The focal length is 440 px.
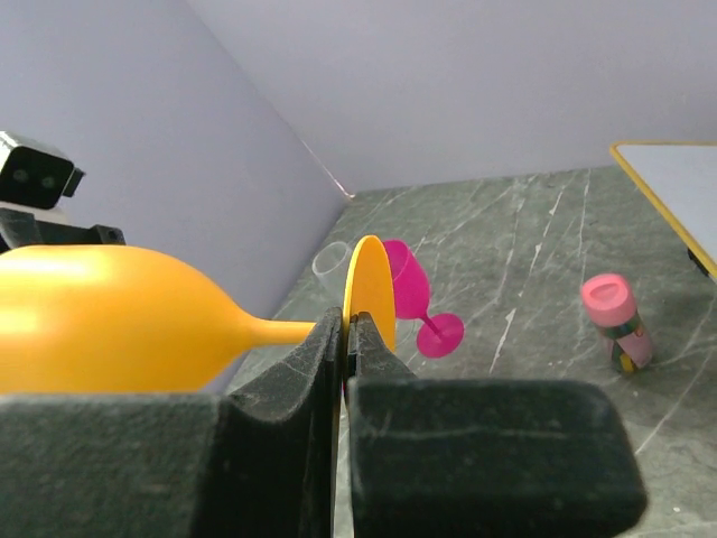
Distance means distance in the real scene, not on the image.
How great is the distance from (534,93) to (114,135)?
663 mm

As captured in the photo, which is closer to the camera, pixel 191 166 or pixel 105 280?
pixel 105 280

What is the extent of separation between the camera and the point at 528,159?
732 millimetres

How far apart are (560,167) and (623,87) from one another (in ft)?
0.546

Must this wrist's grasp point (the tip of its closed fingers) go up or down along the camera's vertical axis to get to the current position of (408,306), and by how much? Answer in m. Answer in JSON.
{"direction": "down", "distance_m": 0.033}

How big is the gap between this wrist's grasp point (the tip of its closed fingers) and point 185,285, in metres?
0.082

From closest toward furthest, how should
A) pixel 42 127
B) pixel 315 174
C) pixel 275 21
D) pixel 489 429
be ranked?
pixel 489 429 < pixel 42 127 < pixel 275 21 < pixel 315 174

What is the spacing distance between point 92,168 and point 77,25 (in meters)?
0.219

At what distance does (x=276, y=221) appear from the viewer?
3.121ft

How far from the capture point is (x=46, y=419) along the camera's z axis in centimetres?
3.3

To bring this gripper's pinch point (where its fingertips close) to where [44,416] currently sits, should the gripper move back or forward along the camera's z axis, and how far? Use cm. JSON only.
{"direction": "back", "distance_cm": 11.7}

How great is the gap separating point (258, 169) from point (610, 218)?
655 millimetres

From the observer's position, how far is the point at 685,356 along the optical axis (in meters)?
0.442

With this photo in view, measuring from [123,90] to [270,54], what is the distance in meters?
0.264

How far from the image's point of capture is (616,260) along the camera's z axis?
0.555 meters

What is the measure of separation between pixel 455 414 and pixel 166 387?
0.167m

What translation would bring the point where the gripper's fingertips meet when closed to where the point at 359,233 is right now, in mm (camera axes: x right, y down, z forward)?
(-14, -85, 786)

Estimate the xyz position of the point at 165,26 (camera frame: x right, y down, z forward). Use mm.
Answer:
(-356, -423, 769)

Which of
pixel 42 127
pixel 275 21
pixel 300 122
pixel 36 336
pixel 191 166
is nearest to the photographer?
pixel 36 336

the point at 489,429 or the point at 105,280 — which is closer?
the point at 489,429

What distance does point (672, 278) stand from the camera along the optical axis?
0.500 metres

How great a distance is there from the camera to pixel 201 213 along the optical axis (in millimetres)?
830

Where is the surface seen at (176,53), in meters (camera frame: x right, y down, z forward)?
(-0.342, -0.382, 0.784)

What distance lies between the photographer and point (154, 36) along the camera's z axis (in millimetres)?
756

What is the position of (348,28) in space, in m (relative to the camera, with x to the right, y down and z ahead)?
(-0.028, -0.373, 0.689)

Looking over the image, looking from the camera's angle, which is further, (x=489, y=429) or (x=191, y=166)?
(x=191, y=166)

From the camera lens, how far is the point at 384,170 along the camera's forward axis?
94.6 cm
